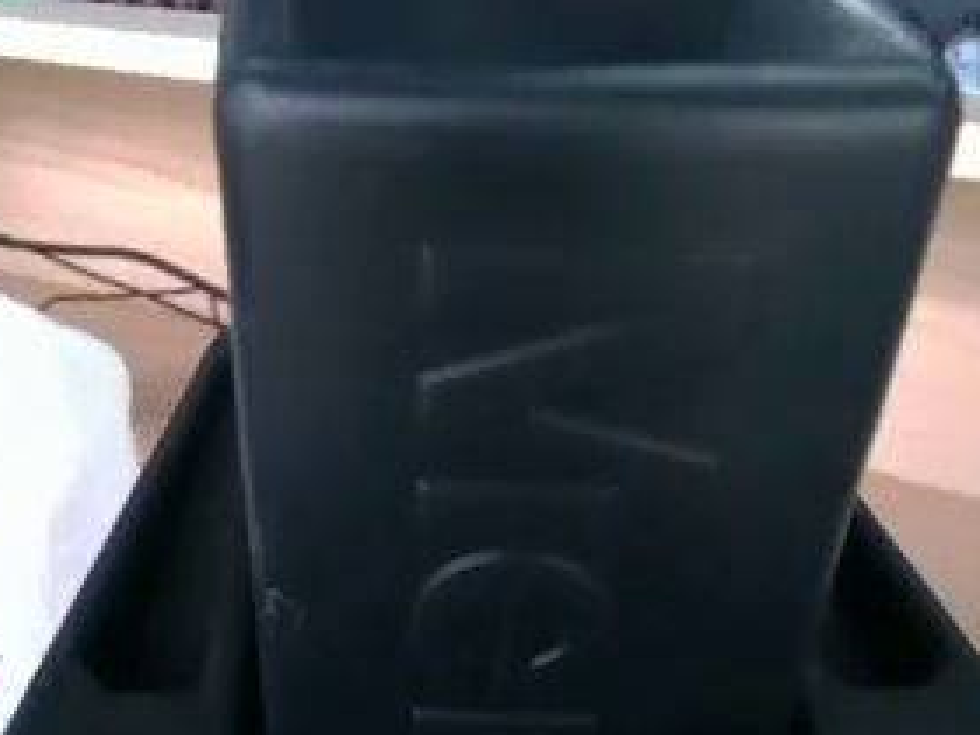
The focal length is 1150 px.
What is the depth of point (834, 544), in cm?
6.9
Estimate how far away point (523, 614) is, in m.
0.071
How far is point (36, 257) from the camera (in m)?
0.727
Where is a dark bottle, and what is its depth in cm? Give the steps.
Position in the image: (547, 526)
Endpoints: (236, 343), (897, 343)
Size in pixels = 897 - 236 = 661 px
True size: about 3.5 cm
Distance = focal length * true size / size in pixels = 1150 * 3.5 / 661 = 6.1 cm
